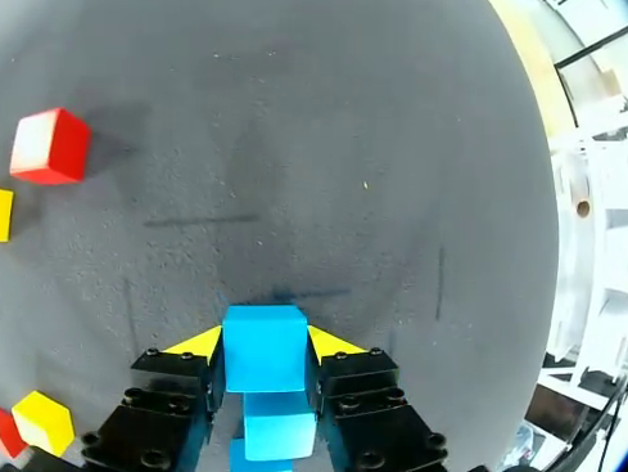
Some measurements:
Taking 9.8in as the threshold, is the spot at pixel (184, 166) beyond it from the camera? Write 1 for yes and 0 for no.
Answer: 0
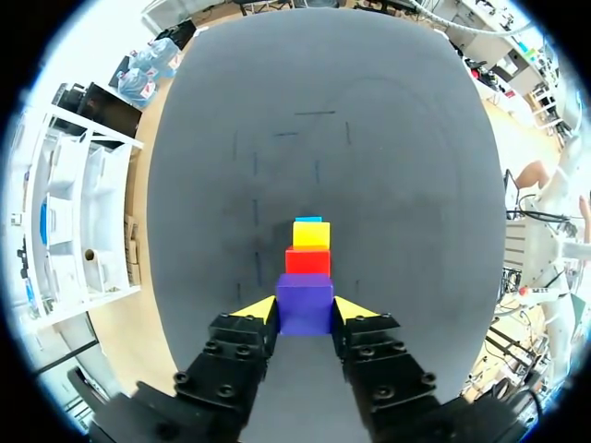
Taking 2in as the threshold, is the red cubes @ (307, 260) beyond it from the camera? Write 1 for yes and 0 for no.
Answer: 1
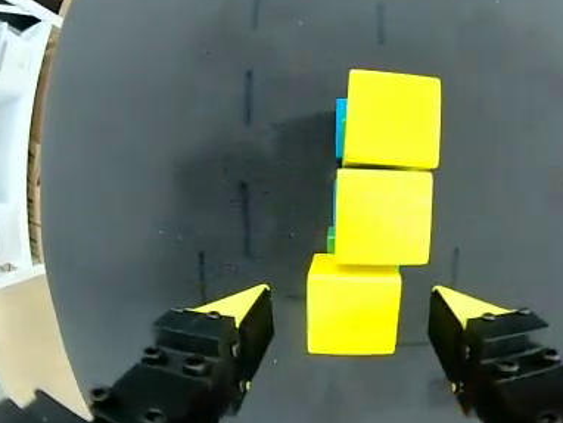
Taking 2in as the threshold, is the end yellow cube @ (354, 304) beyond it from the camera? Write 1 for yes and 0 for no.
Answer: 1
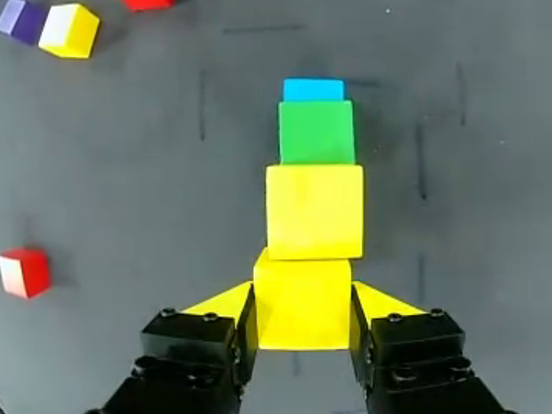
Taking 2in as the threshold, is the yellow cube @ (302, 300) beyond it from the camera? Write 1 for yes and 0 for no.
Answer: 1
